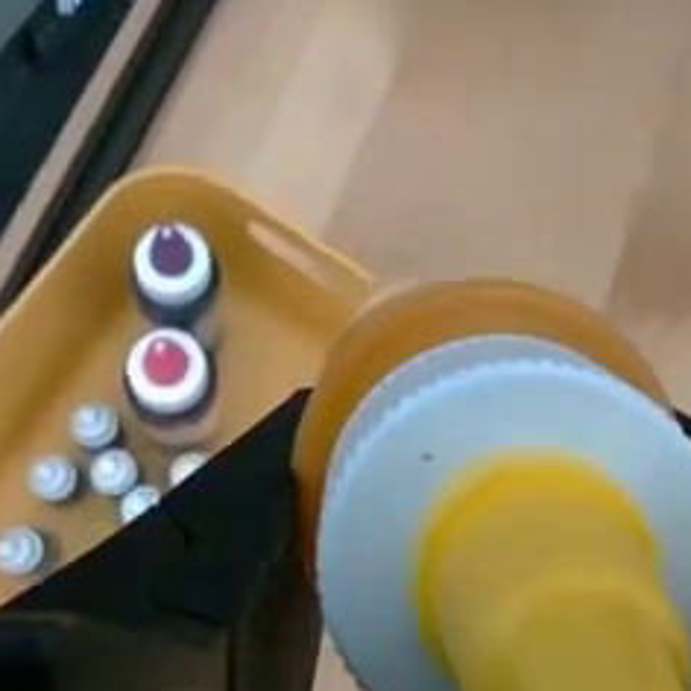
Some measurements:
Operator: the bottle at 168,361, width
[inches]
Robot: Something like 1.2 in.
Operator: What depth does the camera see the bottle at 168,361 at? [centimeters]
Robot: Estimated at 33.4 cm.
